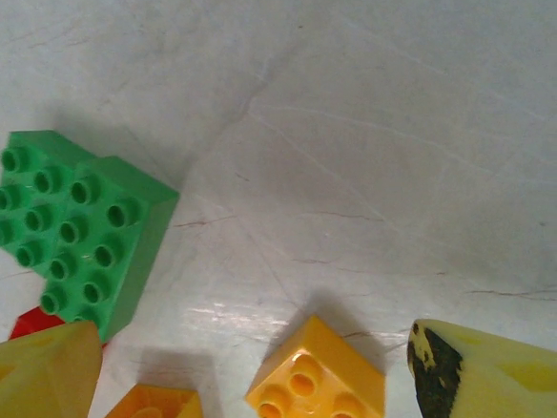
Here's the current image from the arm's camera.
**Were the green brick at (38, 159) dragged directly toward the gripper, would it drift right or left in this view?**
Right.

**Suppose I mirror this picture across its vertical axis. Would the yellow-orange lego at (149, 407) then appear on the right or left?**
Right.

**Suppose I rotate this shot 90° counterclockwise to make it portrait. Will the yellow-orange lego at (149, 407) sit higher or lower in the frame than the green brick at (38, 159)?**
Higher.

